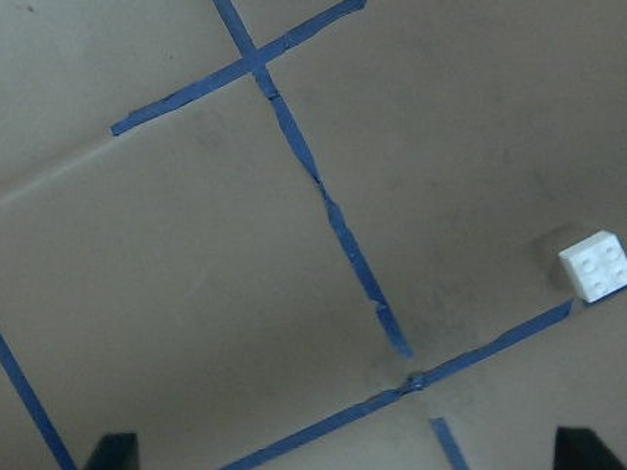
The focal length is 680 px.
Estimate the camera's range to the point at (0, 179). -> 43.9 centimetres
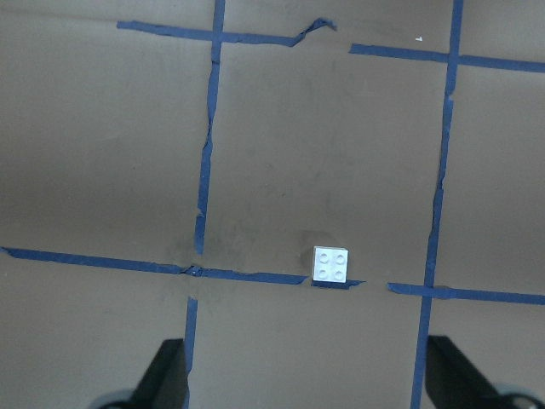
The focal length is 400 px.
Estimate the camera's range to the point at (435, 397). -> 13.7 centimetres
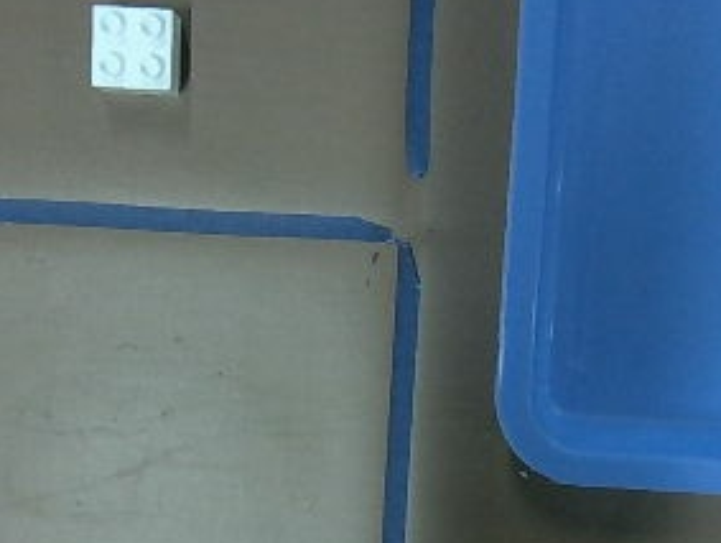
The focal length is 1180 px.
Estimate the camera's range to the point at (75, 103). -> 50.6 centimetres
